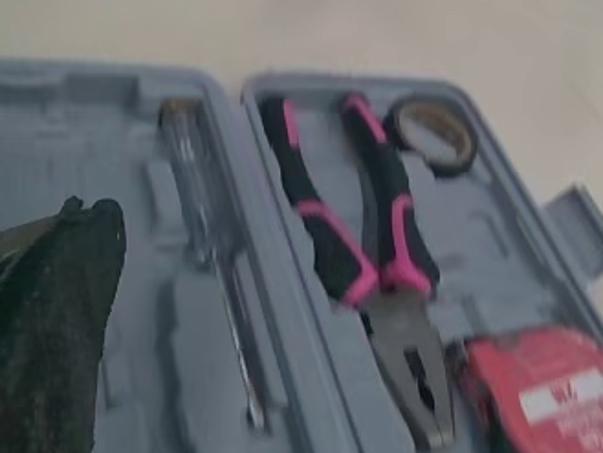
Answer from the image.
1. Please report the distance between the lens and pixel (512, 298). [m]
0.286 m
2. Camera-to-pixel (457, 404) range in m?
0.255 m
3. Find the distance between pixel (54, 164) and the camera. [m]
0.257 m
